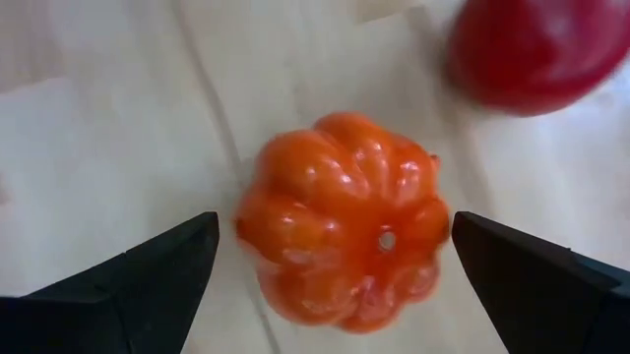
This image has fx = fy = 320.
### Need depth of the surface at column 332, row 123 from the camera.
Roughly 11.3 centimetres.

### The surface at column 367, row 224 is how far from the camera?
Roughly 10.1 centimetres.

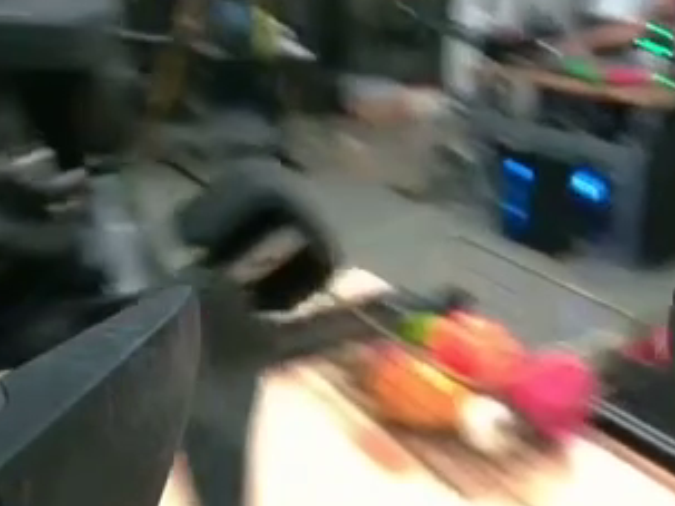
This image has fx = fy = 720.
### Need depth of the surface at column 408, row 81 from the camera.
Roughly 534.1 centimetres.

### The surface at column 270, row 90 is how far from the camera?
Roughly 483.4 centimetres.

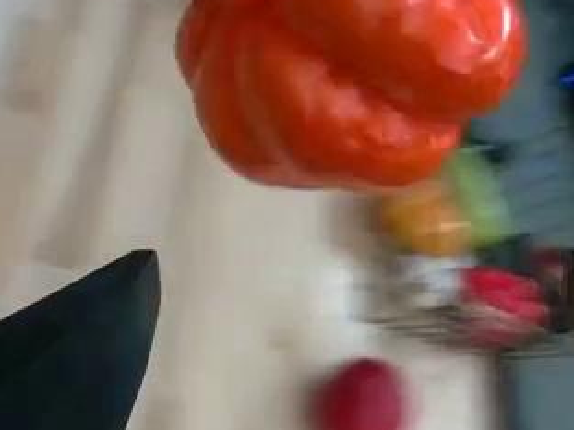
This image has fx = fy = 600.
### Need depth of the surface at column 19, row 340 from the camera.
Roughly 7.4 centimetres.

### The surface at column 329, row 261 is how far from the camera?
Roughly 50.0 centimetres.

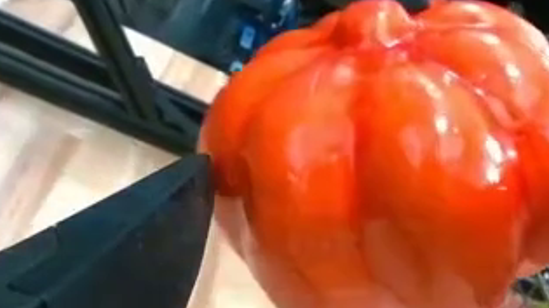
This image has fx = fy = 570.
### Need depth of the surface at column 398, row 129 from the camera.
Roughly 9.0 centimetres.

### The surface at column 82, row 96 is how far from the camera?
Roughly 50.4 centimetres.

